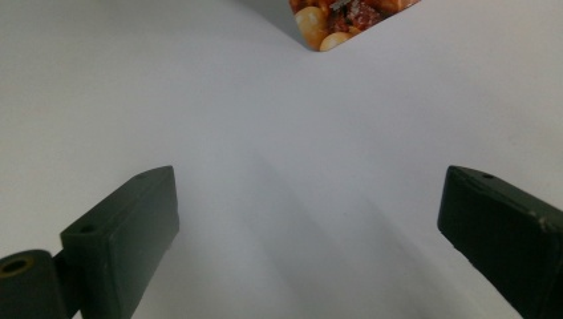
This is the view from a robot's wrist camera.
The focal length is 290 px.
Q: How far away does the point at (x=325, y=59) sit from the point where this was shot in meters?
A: Around 0.174m.
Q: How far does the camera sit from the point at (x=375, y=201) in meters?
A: Roughly 0.132m.
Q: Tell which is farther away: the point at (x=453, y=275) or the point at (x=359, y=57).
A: The point at (x=359, y=57) is deeper.
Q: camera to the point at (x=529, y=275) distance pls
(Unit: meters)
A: Around 0.065m.
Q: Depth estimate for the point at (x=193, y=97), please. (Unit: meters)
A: 0.170m or so.
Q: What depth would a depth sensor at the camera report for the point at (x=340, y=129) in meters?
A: About 0.151m from the camera.
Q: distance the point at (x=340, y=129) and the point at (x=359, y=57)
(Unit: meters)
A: It's about 0.052m.
